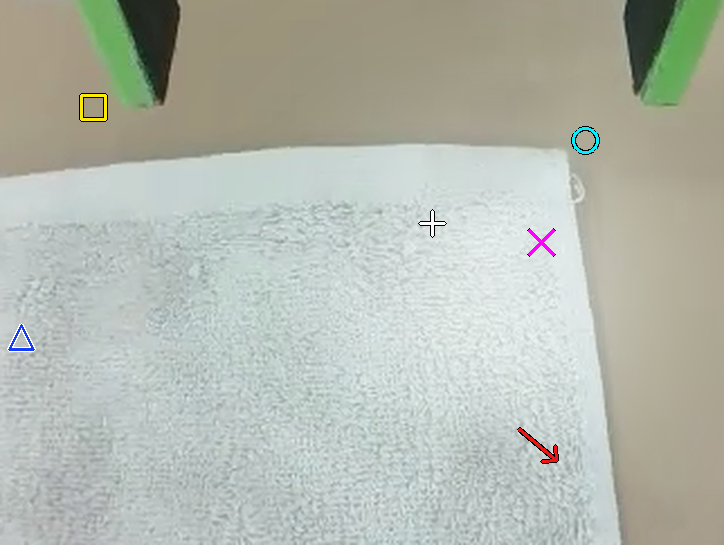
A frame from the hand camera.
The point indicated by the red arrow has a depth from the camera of 18.6 cm.
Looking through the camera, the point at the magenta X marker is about 21.0 cm away.
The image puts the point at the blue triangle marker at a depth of 21.0 cm.
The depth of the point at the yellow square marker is 24.1 cm.
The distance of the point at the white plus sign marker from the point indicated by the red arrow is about 7.0 cm.
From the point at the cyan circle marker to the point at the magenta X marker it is 3.6 cm.
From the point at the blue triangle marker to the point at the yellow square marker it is 7.5 cm.
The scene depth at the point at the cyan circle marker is 22.3 cm.
